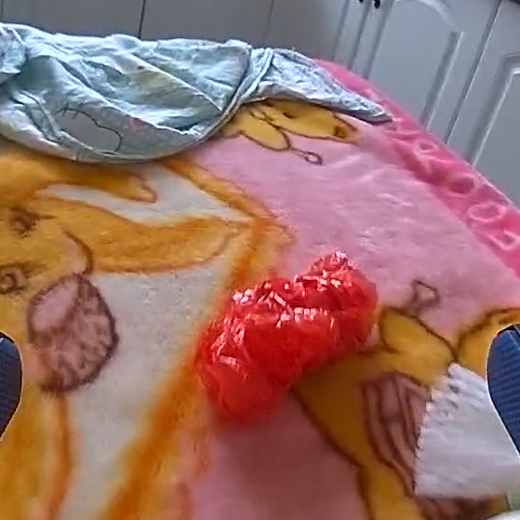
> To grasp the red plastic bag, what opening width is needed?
approx. 4.7 cm
